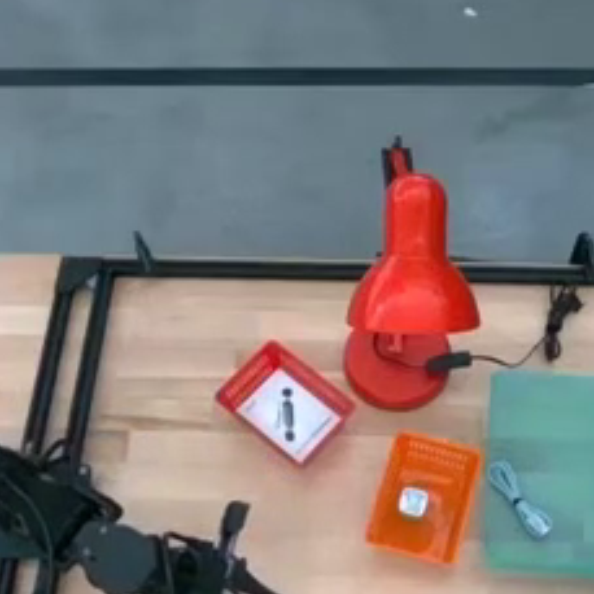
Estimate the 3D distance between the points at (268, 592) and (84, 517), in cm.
19.9
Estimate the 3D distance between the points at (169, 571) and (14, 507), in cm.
15.8
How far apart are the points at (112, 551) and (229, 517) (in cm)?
13.8
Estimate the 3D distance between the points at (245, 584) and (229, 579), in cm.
1.8
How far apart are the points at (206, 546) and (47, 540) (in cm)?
15.5
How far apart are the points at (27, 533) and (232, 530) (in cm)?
19.3
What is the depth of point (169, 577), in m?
0.816
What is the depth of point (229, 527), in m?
0.843
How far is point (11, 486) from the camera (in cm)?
77.2
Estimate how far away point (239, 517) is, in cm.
84.8
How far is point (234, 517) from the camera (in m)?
0.847
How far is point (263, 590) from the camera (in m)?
0.853
